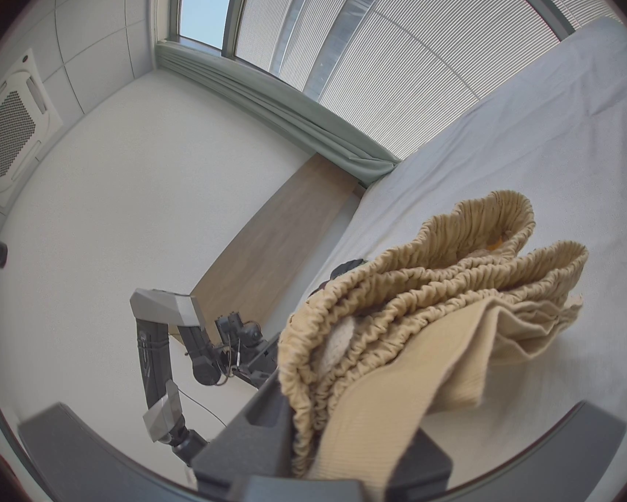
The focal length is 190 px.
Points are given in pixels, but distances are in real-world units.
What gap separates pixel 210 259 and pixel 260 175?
2.032ft

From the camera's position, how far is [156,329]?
294 millimetres

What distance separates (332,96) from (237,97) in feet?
2.352

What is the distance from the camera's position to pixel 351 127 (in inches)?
42.19

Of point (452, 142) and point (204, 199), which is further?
point (204, 199)

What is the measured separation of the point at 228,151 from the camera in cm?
115.4

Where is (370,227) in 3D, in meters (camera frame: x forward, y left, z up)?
(0.771, -0.237, 0.098)

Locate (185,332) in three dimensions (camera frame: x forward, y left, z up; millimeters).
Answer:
(316, 253, -158)

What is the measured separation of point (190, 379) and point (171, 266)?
0.581 m

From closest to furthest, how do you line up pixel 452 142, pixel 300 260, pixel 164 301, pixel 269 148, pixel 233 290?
pixel 164 301 → pixel 452 142 → pixel 233 290 → pixel 300 260 → pixel 269 148

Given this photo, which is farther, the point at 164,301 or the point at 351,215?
the point at 351,215

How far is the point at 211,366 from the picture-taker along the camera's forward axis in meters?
0.308

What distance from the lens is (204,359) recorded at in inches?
12.25

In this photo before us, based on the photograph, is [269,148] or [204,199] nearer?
[204,199]

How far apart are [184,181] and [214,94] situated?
92.3 centimetres

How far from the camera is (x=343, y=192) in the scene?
1313 millimetres

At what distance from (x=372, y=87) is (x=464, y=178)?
0.899 m

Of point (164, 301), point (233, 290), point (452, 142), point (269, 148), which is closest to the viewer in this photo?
point (164, 301)

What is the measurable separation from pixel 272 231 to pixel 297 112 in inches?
32.35

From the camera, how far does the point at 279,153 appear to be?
1.286m

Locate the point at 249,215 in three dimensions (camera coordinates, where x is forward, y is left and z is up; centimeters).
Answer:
(108.5, 37.5, 21.1)

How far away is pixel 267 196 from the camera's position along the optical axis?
115.9 centimetres

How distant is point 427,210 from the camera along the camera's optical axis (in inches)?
18.60
